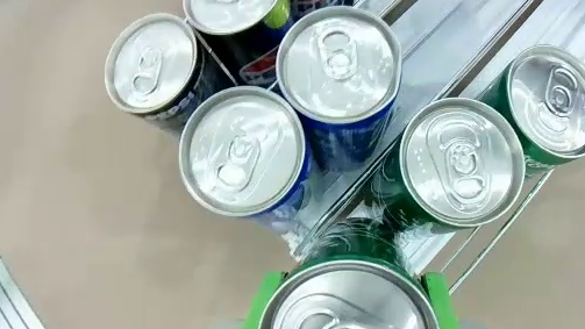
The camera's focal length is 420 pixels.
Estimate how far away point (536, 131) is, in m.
0.163
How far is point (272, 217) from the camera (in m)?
0.191
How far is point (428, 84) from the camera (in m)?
0.306
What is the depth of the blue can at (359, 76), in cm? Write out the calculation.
True size ≈ 4.9 cm
Endpoints: (296, 109), (401, 55)
Size in the image = sqrt((401 - 296)^2 + (109 - 55)^2) = 118 px
Distance from the camera = focal length * true size / size in the image = 420 * 4.9 / 118 = 17.4 cm
